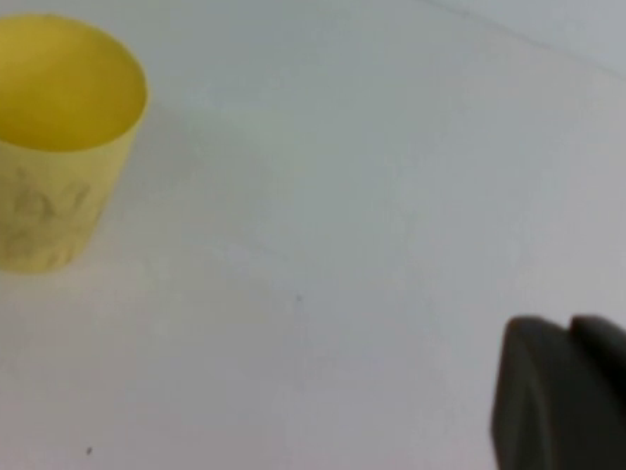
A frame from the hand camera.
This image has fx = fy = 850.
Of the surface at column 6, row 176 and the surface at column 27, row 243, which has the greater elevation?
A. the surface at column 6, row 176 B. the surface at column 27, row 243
A. the surface at column 6, row 176
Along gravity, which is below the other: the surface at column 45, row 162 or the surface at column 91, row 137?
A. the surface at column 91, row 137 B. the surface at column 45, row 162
A. the surface at column 91, row 137
